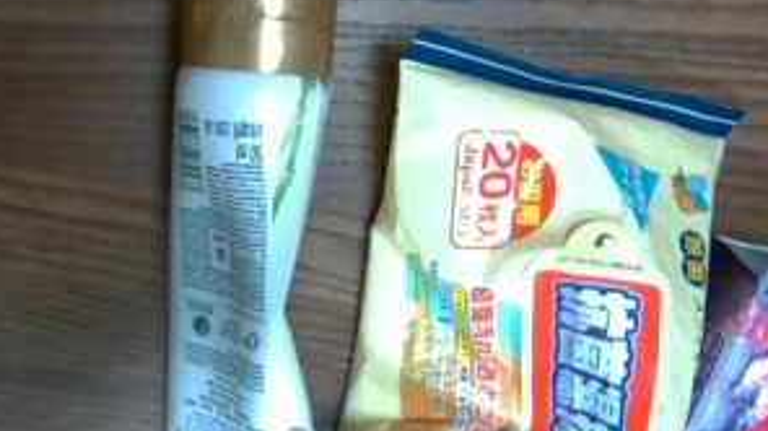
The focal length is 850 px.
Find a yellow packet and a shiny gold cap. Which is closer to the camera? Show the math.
Yellow packet: at (538, 250), depth ≈ 27.7 cm
Shiny gold cap: at (255, 24), depth ≈ 24.4 cm
Comparison: 24.4 < 27.7
Closer: shiny gold cap
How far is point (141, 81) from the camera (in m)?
0.290
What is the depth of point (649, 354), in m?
0.266
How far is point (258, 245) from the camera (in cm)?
25.6
